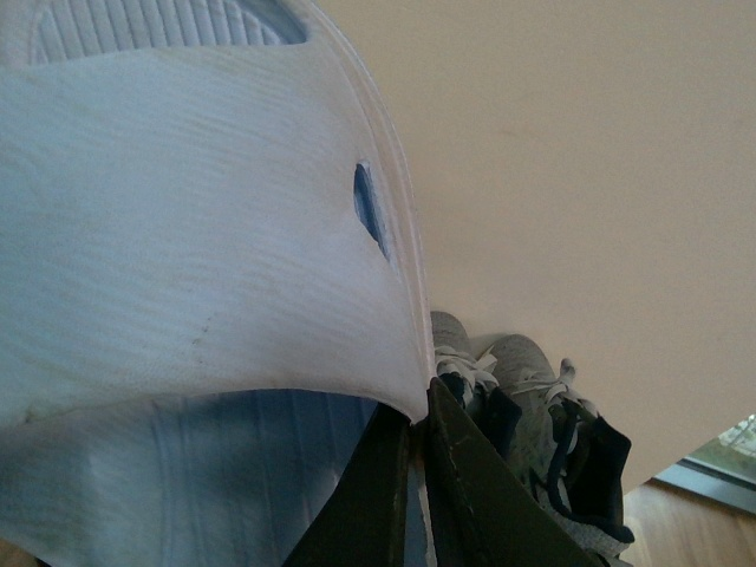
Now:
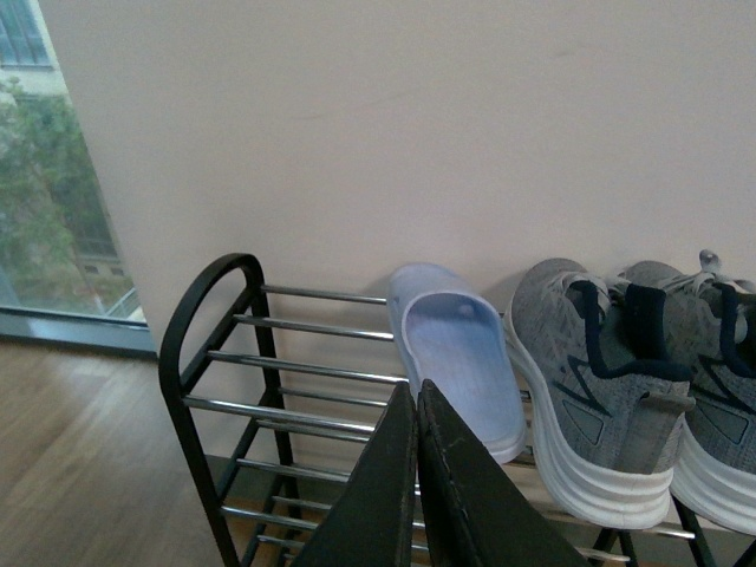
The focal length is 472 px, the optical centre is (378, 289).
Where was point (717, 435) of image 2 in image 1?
hidden
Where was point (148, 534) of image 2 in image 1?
out of view
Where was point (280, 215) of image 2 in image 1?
hidden
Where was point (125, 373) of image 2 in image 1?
out of view
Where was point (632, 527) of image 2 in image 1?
out of view
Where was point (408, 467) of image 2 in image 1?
on the gripper
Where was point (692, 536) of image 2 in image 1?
out of view
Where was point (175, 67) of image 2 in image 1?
out of view
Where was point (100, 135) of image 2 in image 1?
out of view
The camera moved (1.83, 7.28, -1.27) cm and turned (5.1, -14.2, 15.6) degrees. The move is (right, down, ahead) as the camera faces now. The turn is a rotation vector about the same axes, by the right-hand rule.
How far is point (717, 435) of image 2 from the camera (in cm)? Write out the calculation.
Match in image 1: hidden, so can't triangulate
Depth by eye ≈ 28.7 cm
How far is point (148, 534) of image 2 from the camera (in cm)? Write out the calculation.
Match in image 1: out of view, so can't triangulate
Depth by eye ≈ 88.5 cm
